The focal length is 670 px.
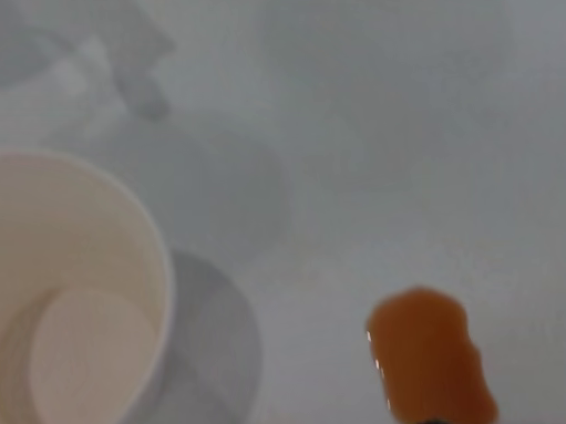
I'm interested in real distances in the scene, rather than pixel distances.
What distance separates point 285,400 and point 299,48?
0.150m

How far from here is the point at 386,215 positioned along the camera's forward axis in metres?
0.267

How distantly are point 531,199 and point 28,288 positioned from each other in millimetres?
196

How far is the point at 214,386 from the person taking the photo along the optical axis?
0.770 feet

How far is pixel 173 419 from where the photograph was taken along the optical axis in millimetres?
230

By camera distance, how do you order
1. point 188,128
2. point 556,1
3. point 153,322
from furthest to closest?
1. point 556,1
2. point 188,128
3. point 153,322

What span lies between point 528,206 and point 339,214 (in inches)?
3.08

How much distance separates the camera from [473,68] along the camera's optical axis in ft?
0.978

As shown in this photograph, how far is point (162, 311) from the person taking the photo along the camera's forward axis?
243 millimetres

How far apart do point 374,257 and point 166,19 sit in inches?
5.40

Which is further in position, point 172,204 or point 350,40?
point 350,40

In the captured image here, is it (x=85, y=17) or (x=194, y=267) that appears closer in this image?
(x=194, y=267)

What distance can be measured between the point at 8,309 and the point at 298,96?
0.140 m

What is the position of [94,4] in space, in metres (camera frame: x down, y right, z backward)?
(-0.089, -0.081, -0.293)

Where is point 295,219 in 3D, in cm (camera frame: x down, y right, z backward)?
(0.3, 0.5, -26.2)

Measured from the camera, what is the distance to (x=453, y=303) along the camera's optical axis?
25.5 cm

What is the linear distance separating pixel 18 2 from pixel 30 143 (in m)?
0.068

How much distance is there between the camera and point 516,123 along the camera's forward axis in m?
0.289

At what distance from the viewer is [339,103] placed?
28.5 cm

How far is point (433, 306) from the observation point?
25.4 centimetres

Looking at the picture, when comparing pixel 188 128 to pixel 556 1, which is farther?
pixel 556 1

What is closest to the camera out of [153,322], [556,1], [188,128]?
[153,322]

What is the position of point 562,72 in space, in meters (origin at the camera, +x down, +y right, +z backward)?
(-0.062, 0.124, -0.302)
